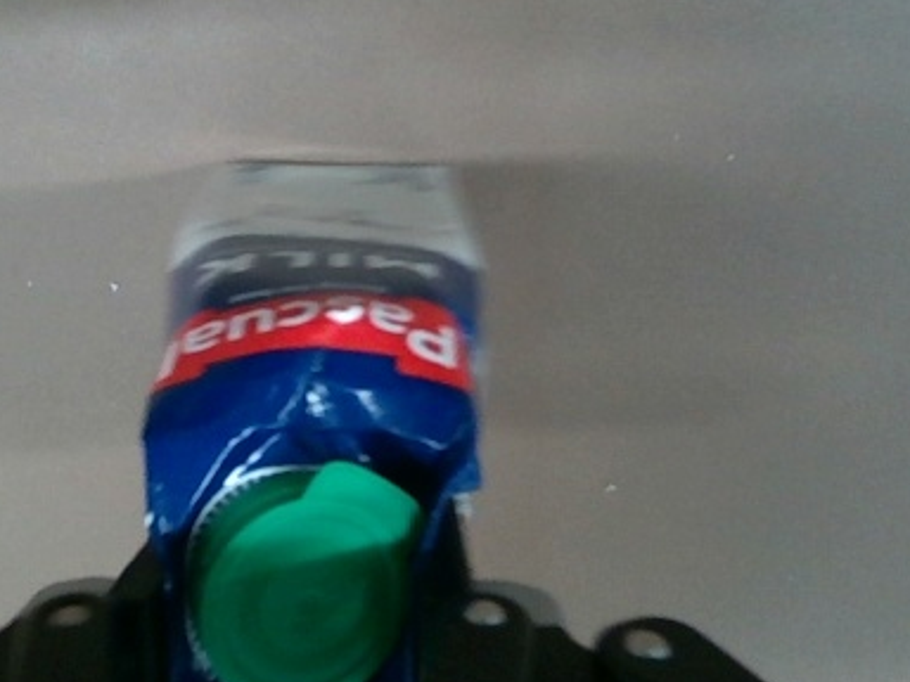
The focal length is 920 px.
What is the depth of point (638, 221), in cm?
31.1
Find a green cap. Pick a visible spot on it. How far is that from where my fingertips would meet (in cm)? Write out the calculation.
Where the fingertips would meet: pixel (312, 577), depth ≈ 16.4 cm
Green cap: pixel (302, 562), depth ≈ 12.5 cm
Ahead = object depth - fingertip depth = 12.5 - 16.4 = -3.9 cm
Right of the fingertips ≈ 0.1 cm
Down from the fingertips ≈ -1.7 cm
Distance = √(ahead² + right² + down²) = √((-3.9)² + 0.1² + (-1.7)²) = 4.3 cm
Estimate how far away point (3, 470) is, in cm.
34.2
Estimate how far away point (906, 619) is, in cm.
35.4
